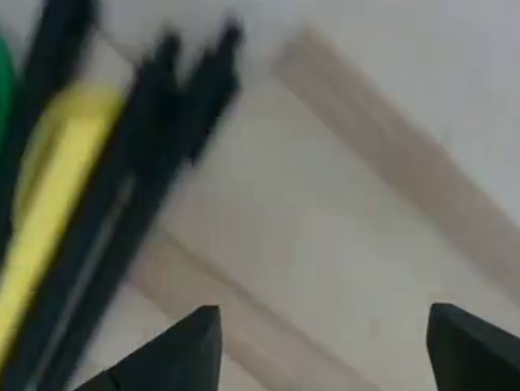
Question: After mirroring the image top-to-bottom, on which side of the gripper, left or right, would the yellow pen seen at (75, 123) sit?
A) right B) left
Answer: B

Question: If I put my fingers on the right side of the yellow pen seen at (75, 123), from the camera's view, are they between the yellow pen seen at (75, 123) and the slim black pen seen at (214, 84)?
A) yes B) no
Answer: A

